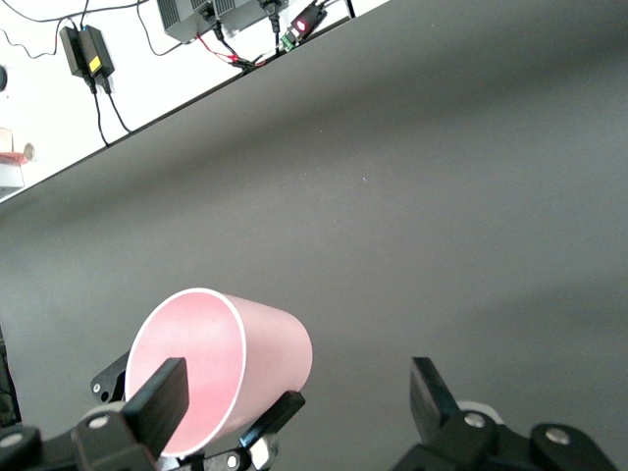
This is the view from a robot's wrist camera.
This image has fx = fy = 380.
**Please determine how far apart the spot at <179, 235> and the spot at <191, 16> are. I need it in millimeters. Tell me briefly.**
Between the spot at <179, 235> and the spot at <191, 16>, the distance is 401 mm.

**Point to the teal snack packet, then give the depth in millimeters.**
There isn't a teal snack packet in this view.

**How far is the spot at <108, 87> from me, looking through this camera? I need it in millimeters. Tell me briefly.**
The spot at <108, 87> is at a depth of 808 mm.

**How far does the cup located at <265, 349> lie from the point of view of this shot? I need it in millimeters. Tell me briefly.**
The camera is separated from the cup located at <265, 349> by 180 mm.

